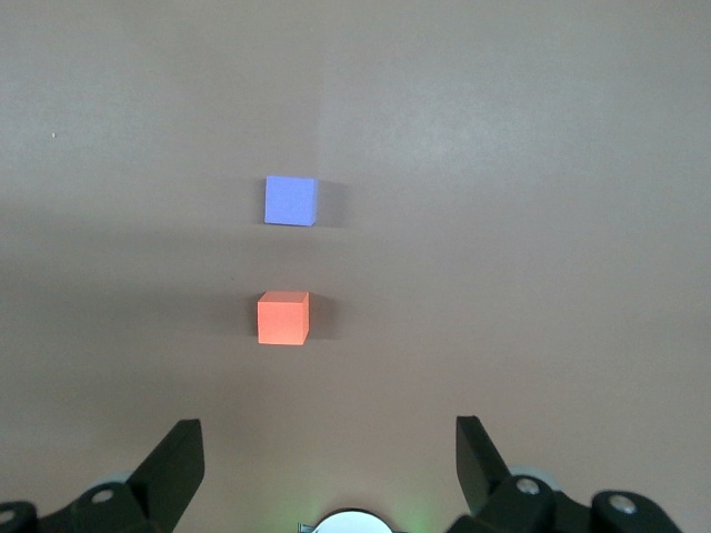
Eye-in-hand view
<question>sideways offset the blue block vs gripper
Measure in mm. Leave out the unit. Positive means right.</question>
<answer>-69</answer>
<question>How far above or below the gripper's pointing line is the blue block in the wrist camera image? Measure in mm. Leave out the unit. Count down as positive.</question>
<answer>-105</answer>
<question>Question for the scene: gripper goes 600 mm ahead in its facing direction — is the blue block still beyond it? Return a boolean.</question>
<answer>False</answer>
